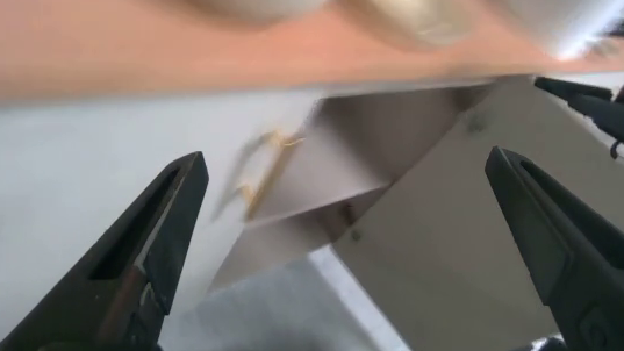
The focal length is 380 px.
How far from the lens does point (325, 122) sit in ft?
2.74

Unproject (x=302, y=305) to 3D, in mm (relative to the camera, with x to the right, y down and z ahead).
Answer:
(-25, 343, 999)

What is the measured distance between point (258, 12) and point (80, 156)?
14.0 cm

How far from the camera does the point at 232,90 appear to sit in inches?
9.73

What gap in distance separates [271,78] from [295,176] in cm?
47.5

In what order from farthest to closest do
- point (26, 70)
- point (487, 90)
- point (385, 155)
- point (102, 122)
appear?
point (385, 155), point (487, 90), point (102, 122), point (26, 70)

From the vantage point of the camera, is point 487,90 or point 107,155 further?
point 487,90

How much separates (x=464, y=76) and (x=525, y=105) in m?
0.24

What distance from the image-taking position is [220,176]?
349 millimetres

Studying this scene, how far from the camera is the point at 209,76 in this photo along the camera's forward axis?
0.684ft

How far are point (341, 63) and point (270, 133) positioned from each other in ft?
0.29

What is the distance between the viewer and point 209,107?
25.1 centimetres

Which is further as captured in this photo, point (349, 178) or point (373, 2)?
point (349, 178)

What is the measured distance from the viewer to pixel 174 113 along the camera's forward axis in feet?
0.78

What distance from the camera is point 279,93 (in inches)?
10.92

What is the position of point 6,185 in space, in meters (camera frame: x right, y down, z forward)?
(-0.174, 0.006, 0.217)

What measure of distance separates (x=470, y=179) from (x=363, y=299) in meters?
0.56

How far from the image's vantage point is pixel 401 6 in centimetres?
40.9

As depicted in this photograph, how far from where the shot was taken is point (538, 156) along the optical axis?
582 millimetres

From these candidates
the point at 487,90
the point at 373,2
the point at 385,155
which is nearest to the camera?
the point at 373,2

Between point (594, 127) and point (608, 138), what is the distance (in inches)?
0.94

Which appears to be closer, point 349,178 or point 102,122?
point 102,122

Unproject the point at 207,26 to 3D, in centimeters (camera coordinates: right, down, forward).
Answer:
(-6.1, -8.7, 22.3)
